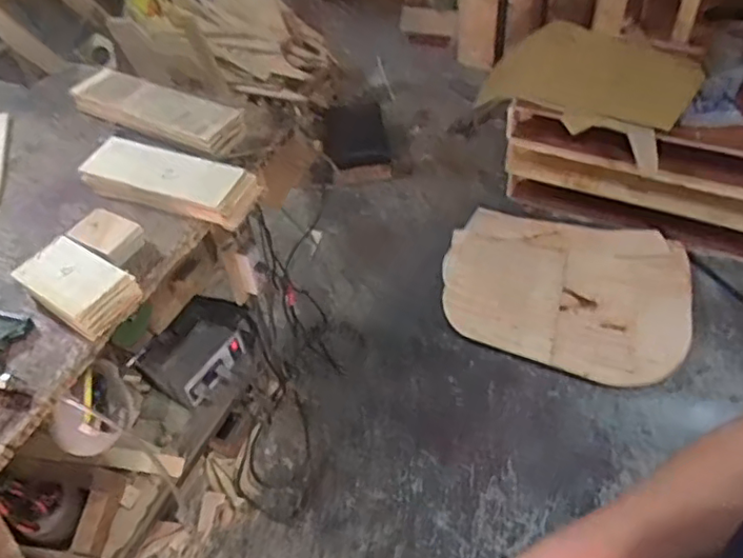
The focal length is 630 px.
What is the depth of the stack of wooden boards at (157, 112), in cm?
125.3
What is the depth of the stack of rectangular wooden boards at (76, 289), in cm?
98.9
